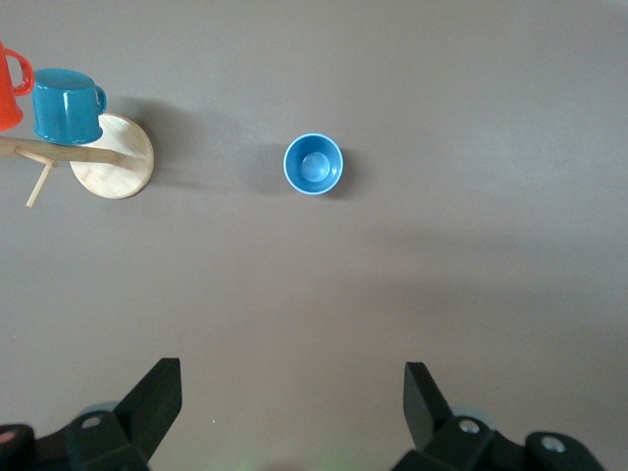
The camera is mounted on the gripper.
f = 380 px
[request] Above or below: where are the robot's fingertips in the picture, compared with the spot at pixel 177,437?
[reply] Above.
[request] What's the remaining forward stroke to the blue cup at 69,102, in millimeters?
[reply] 289
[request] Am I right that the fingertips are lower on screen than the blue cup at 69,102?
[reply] Yes.
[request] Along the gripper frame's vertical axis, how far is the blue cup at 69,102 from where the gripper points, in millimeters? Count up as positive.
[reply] 196
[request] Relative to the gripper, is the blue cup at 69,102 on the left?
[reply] Yes.
